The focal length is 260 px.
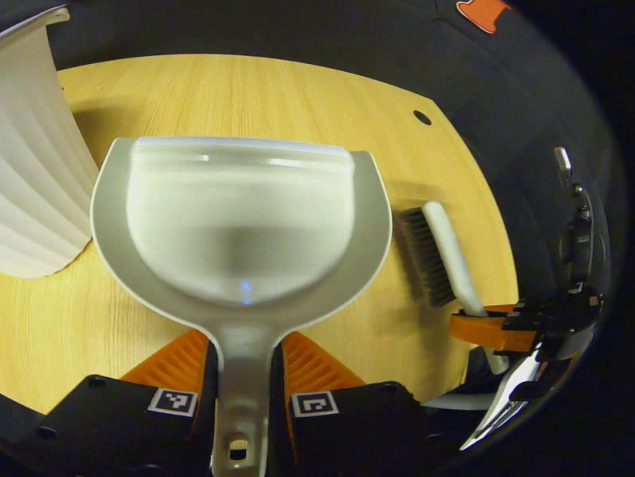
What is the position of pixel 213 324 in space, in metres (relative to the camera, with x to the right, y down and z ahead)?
(-0.050, 0.051, 0.114)

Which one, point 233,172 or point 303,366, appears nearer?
point 303,366

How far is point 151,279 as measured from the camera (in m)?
0.123

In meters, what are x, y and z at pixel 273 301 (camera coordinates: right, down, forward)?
(-0.025, 0.044, 0.150)

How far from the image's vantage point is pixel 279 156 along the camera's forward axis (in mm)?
160

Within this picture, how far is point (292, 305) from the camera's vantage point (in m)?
0.148

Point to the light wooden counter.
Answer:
(226,92)

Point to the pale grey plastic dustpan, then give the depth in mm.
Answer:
(242, 228), 156 mm

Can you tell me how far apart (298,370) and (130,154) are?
17.4cm

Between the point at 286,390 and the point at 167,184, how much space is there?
150 mm

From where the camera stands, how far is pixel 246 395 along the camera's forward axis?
0.308 ft

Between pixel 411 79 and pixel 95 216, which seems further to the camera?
pixel 411 79

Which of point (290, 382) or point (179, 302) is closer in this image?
point (290, 382)

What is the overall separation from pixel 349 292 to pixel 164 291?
10.6 centimetres

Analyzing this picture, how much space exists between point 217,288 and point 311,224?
77 millimetres

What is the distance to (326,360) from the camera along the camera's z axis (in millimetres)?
105

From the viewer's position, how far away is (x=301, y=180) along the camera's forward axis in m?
0.171

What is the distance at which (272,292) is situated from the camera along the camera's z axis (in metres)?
0.154

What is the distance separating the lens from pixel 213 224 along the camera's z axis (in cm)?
15.0
